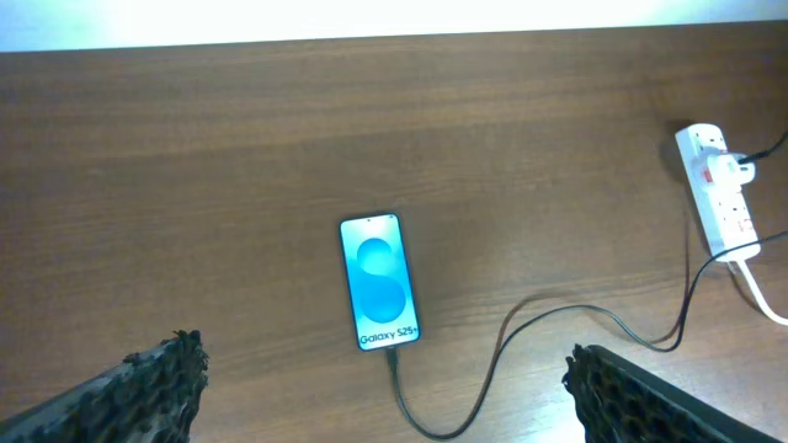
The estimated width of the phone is 7.2 cm.
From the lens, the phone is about 49.7 cm away.
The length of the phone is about 15.7 cm.
